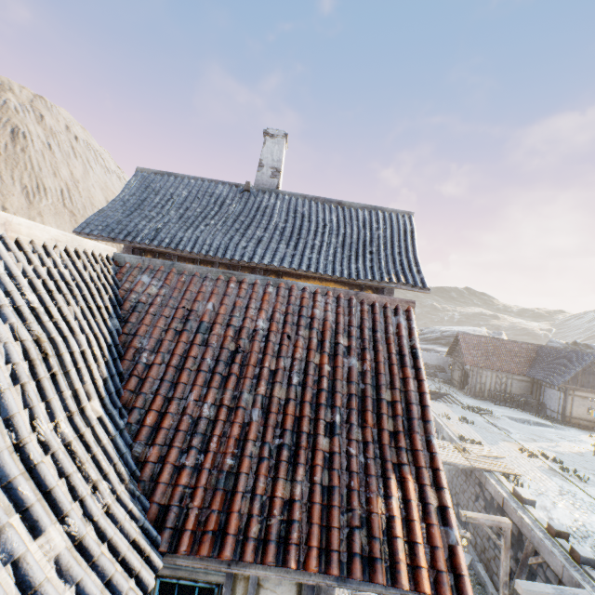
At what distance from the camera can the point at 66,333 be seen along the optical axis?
3385mm

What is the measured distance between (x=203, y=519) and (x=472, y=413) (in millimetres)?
25474

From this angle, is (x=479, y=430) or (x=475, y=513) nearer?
(x=475, y=513)

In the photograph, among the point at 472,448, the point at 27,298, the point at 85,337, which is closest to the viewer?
the point at 27,298

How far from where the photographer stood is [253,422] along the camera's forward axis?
150 inches

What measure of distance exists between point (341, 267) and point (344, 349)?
174 inches

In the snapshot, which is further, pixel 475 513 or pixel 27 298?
pixel 475 513

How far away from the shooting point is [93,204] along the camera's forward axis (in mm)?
62875

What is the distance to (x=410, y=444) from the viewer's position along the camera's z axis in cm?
390

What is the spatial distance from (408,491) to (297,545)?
139 cm

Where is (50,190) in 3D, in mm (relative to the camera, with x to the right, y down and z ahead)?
(-46514, -20235, 56062)

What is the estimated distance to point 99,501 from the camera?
271 cm

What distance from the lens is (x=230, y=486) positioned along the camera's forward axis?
11.0ft

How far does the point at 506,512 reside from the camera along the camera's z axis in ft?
37.2

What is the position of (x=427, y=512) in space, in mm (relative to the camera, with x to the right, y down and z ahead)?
(1470, 2439, 3371)

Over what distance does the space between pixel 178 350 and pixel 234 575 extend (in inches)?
108

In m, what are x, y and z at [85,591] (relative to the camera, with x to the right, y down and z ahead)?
(-1.52, 2.11, 2.13)

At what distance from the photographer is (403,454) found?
376cm

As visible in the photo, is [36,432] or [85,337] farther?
[85,337]

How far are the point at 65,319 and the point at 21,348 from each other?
30.4 inches

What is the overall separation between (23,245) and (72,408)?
6.73 ft

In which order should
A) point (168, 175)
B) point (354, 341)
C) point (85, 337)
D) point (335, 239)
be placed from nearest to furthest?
1. point (85, 337)
2. point (354, 341)
3. point (335, 239)
4. point (168, 175)

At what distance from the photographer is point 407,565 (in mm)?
3047
